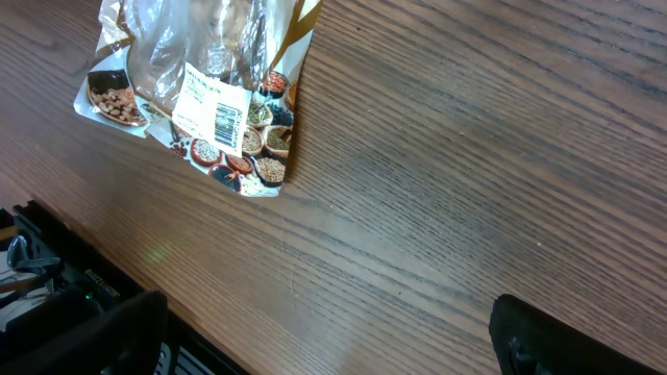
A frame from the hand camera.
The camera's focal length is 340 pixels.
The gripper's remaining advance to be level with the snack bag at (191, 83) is 12 cm.
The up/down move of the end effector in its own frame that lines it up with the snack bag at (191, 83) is 4 cm up.
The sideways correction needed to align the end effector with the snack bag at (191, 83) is 8 cm left.
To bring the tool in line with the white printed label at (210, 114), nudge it left.
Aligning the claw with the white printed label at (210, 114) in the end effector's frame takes 7 cm left and 3 cm up.
